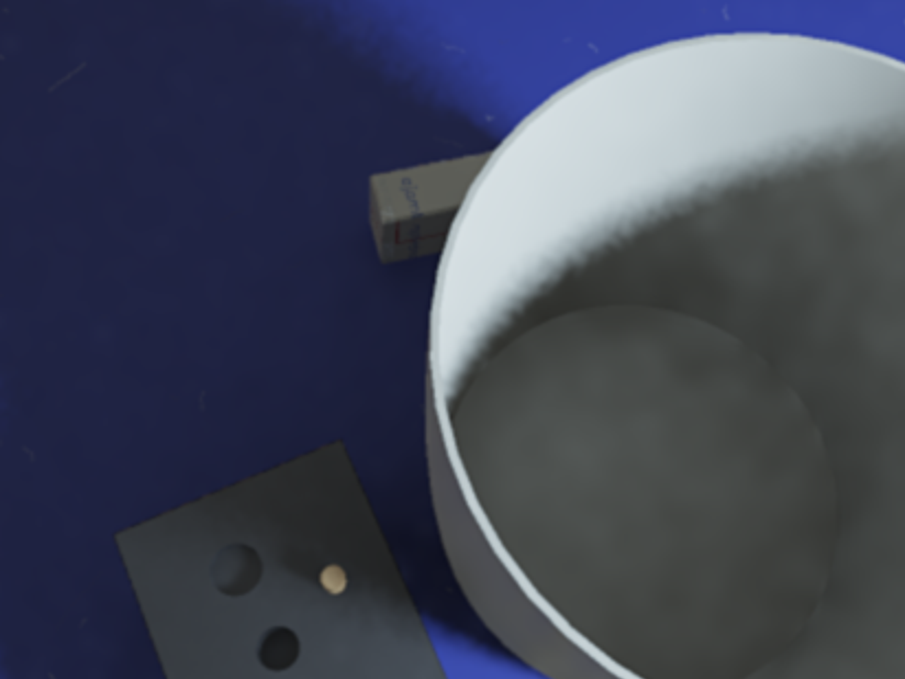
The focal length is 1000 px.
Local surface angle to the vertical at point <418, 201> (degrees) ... 89 deg
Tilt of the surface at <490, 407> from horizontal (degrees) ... 0 deg
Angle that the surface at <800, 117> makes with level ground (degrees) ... 88 deg
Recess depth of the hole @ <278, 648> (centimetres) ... 0.9 cm
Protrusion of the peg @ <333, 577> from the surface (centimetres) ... 0.7 cm
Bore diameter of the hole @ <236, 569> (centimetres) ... 1.2 cm
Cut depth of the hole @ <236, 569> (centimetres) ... 0.3 cm
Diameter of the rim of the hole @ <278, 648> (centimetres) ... 1.0 cm
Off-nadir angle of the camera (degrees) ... 22 deg
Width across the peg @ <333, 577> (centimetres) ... 0.5 cm
